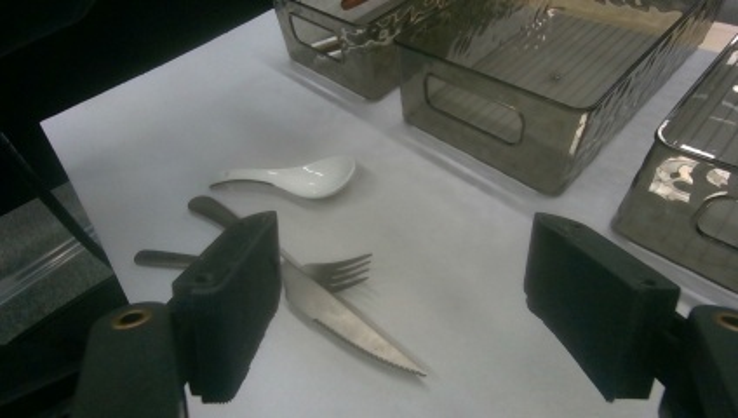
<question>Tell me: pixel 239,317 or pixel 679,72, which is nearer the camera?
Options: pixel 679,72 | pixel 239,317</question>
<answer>pixel 239,317</answer>
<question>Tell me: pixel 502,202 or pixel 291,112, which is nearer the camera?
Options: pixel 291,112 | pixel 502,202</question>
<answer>pixel 502,202</answer>
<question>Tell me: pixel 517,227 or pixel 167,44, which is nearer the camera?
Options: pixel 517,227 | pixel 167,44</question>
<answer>pixel 517,227</answer>
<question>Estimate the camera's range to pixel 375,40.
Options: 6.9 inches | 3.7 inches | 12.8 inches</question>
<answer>12.8 inches</answer>
